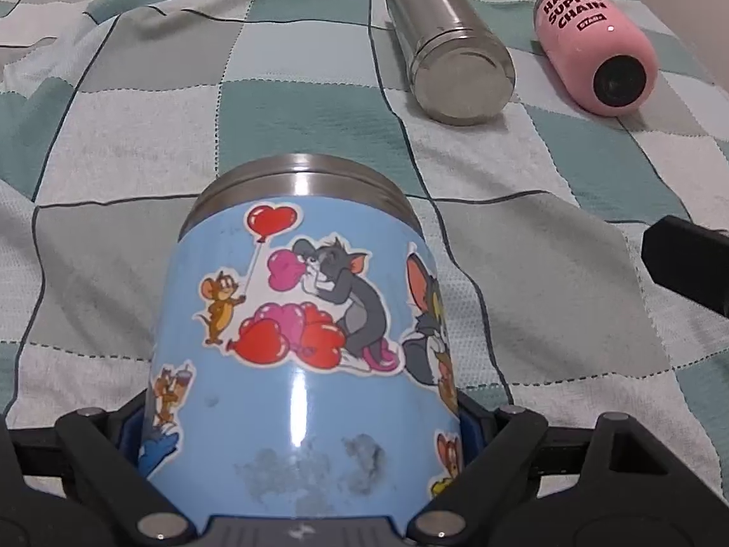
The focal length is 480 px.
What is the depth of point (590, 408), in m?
0.160
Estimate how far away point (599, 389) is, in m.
0.164
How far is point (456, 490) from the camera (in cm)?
6.8
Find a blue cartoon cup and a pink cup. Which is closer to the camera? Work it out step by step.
Blue cartoon cup: pixel (303, 392), depth: about 8.7 cm
Pink cup: pixel (603, 56), depth: about 26.2 cm
Comparison: 8.7 < 26.2
Answer: blue cartoon cup
